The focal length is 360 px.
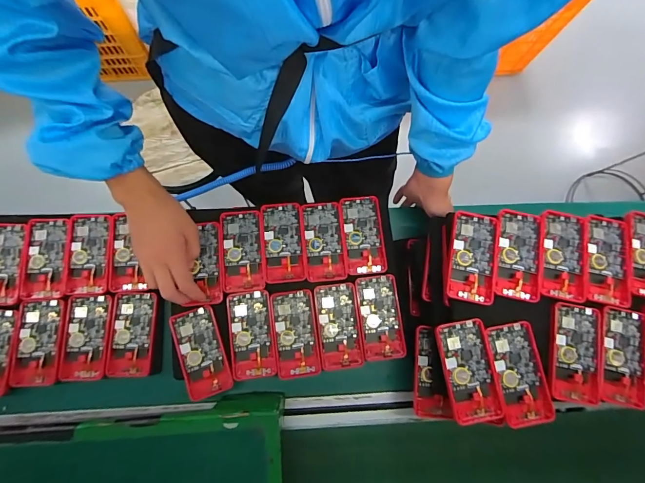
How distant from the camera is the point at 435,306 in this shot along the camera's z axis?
50.7 cm

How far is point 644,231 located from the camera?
51.2 centimetres

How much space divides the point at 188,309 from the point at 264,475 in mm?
239

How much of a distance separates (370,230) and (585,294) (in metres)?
0.303

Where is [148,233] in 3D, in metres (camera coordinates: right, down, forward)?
(-0.223, -0.010, 0.461)

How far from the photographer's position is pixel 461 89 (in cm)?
38.8

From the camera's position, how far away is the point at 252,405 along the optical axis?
0.478 m

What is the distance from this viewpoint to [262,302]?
1.739 feet

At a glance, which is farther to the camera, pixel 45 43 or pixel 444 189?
pixel 444 189

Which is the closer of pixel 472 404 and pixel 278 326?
pixel 472 404

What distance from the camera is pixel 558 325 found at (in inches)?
18.54

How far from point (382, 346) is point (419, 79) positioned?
14.37 inches

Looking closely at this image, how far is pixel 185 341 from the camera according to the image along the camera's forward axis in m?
0.510

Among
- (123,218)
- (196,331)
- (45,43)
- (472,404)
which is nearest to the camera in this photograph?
(45,43)

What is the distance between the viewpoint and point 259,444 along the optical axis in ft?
1.476

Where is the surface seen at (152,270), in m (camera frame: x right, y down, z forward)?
(-0.221, 0.039, 0.468)

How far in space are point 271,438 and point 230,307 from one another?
0.601 ft

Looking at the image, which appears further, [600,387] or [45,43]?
[600,387]

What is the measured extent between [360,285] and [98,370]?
399mm

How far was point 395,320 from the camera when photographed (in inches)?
21.10

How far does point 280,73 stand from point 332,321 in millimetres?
339

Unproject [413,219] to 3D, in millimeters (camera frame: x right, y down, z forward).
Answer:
(172, -42, 675)

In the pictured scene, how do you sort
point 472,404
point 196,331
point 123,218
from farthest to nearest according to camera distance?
1. point 123,218
2. point 196,331
3. point 472,404
